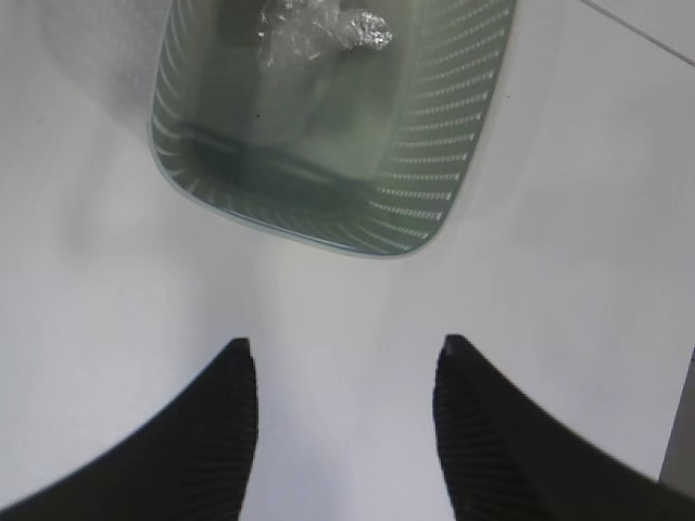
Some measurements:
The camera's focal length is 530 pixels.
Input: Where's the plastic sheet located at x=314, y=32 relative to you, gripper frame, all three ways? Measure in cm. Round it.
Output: left 1 centimetre, up 5 centimetres and forward 22 centimetres
